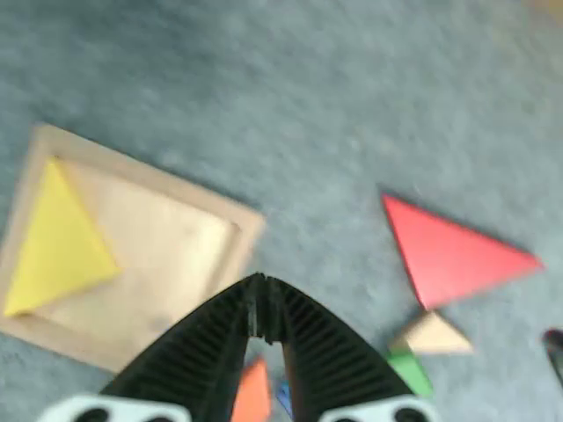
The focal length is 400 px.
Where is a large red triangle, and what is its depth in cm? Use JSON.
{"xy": [452, 261], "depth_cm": 21.1}
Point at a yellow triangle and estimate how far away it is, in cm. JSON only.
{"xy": [65, 258], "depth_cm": 21.0}
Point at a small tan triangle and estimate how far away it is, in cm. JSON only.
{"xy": [431, 336], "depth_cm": 22.1}
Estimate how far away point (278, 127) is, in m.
0.204
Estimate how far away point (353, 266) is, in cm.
22.1
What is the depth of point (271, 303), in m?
0.108
